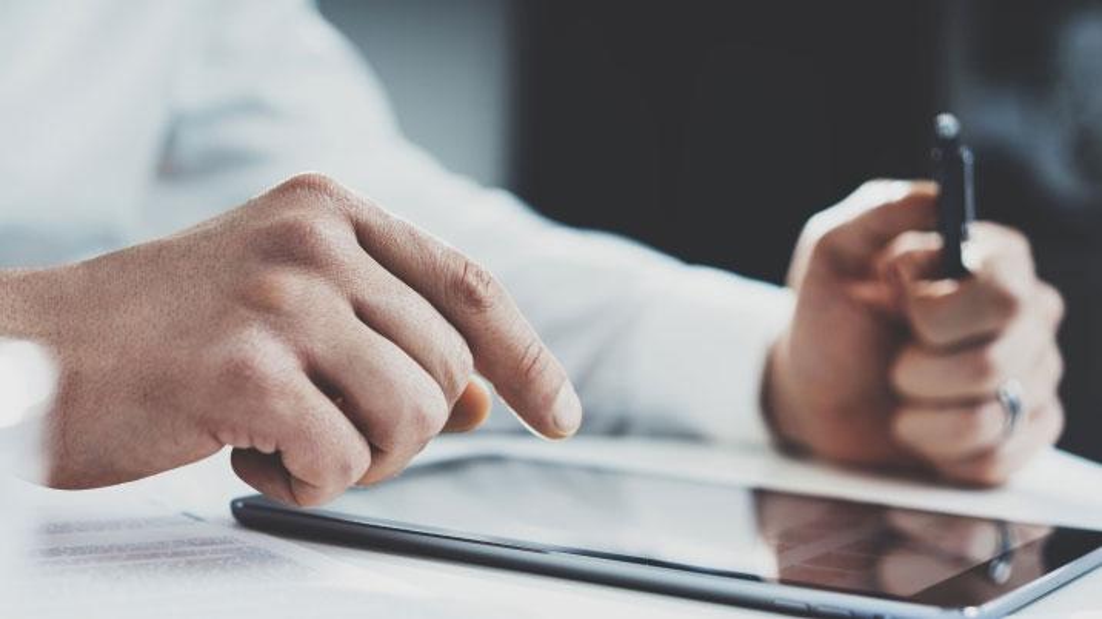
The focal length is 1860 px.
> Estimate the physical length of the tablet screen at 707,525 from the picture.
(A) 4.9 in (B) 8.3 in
(B)
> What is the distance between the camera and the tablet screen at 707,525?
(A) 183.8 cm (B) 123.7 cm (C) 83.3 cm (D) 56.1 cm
(D)
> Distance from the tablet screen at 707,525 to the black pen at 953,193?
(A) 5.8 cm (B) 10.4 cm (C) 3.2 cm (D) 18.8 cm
(D)
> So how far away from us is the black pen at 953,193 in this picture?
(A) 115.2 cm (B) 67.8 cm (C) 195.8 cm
(B)
